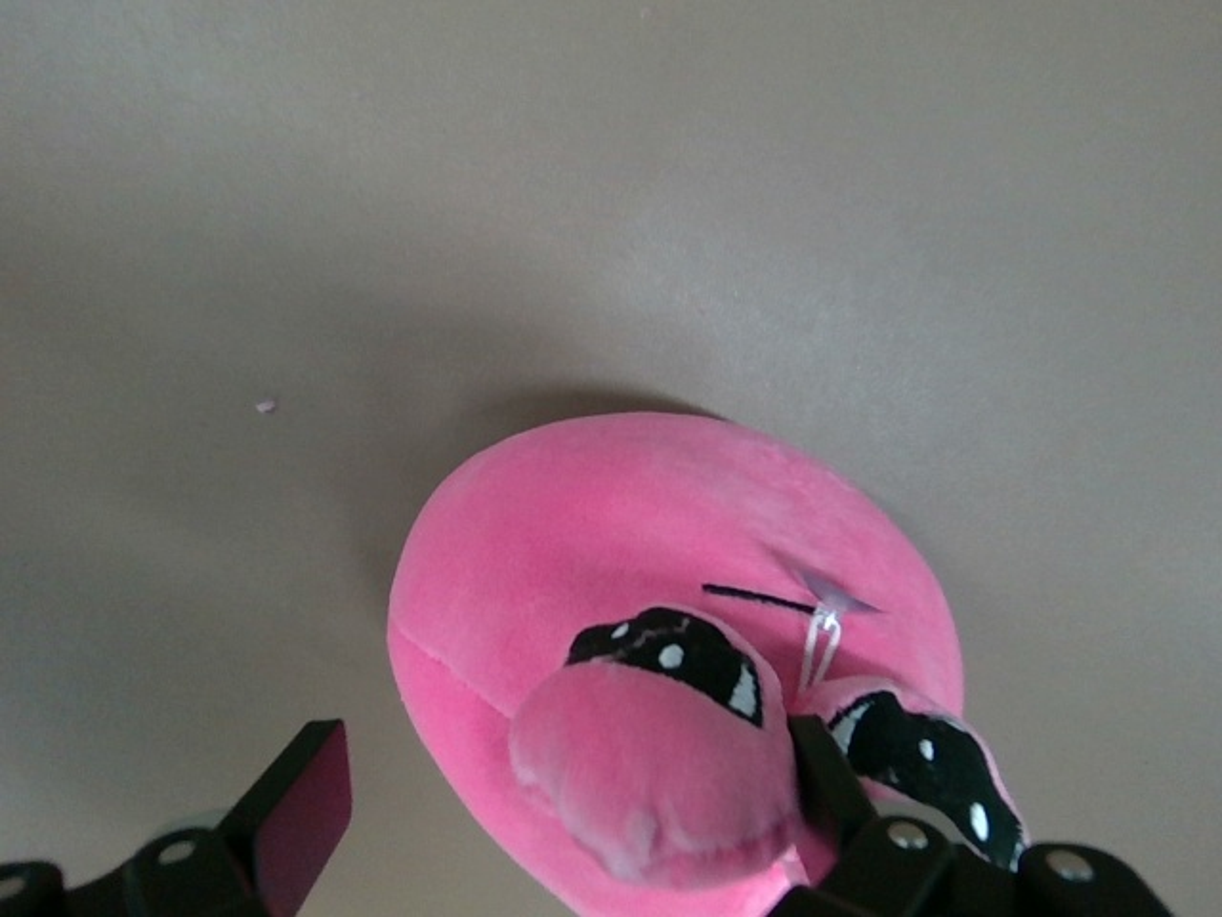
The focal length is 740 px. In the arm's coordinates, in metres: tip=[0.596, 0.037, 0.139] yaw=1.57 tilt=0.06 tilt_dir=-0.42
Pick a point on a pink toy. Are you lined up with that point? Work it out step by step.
Pink toy: at (631, 591)
Going straight down, the gripper lands at: (566, 730)
Gap right in the image ≈ 0.015 m
Gap up in the image ≈ 0.012 m
Image right, in the arm's axes = (cos(yaw), sin(yaw)) = (cos(1.57), sin(1.57)) = (0.001, 1.000)
Image up, in the arm's axes = (-sin(yaw), cos(yaw)) = (-1.000, 0.001)
Move = gap right × image right + gap up × image up = 0.015 × (0.001, 1.000) + 0.012 × (-1.000, 0.001) = (-0.012, 0.015) m
Target = tip + move = (0.596, 0.037) + (-0.012, 0.015) = (0.584, 0.052) m
Length of the move = √((-0.012)² + 0.015²) = 0.019 m
Lined up (within 0.02 m)? 0.019 < 0.02, so yes
